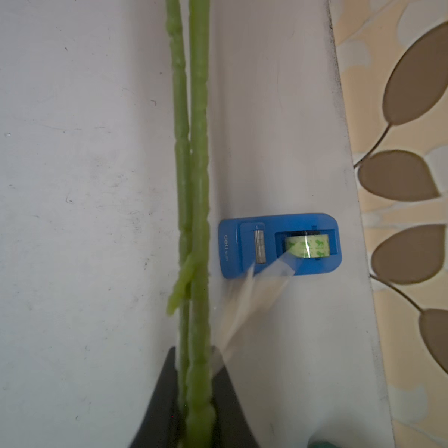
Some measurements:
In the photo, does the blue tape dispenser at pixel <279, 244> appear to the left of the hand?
Nope
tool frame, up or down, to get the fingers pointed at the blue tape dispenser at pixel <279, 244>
down
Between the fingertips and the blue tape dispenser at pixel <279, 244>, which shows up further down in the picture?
The fingertips
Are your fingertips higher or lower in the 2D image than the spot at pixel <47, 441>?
Higher
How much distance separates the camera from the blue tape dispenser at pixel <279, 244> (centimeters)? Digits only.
22.9
